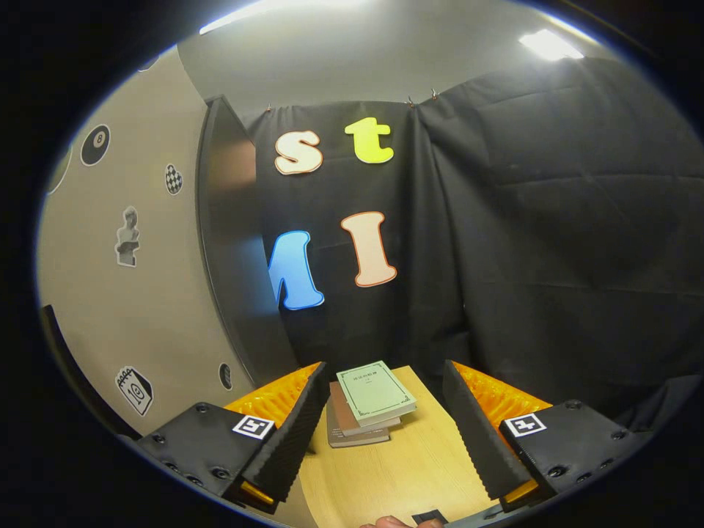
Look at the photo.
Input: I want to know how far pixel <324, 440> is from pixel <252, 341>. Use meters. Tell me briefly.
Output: It's about 0.419 meters.
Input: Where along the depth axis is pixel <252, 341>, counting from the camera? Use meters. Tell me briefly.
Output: Maybe 0.403 meters.
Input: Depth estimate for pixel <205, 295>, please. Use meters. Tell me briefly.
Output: I'd say 0.300 meters.
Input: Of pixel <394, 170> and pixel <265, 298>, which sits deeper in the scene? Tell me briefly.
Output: Pixel <394, 170> is deeper.
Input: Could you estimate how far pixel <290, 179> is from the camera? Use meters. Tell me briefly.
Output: It's 0.829 meters away.
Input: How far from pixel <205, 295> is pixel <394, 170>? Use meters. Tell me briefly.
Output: About 0.892 meters.
